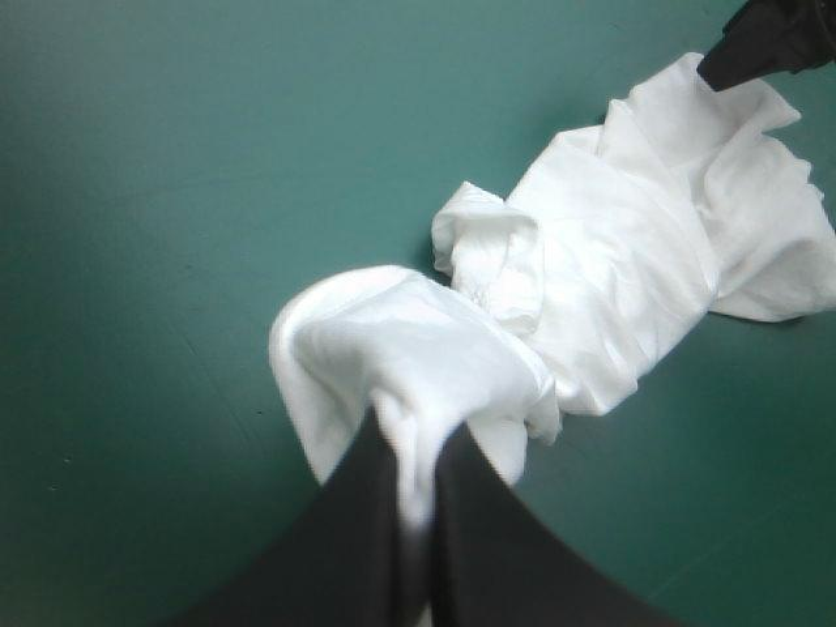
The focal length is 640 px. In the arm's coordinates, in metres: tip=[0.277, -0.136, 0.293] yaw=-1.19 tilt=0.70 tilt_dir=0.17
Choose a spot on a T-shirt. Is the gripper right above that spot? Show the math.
T-shirt: at (614, 261)
Going straight down, the gripper lands at: (346, 480)
Gap right in the picture ~ 0.138 m
Gap up in the picture ~ 0.106 m
Picture right, in the arm's axes = (cos(yaw), sin(yaw)) = (cos(-1.19), sin(-1.19)) = (0.372, -0.928)
Picture up, in the arm's axes = (-sin(yaw), cos(yaw)) = (0.928, 0.372)
Move = gap right * picture right + gap up * picture up = 0.138 * (0.372, -0.928) + 0.106 * (0.928, 0.372) = (0.150, -0.089) m
Goal = tip + move = (0.277, -0.136) + (0.150, -0.089) = (0.427, -0.225) m
Distance to move = sqrt(0.150**2 + (-0.089)**2) = 0.174 m
Lined up (within 0.02 m)? 0.174 >= 0.02, so no
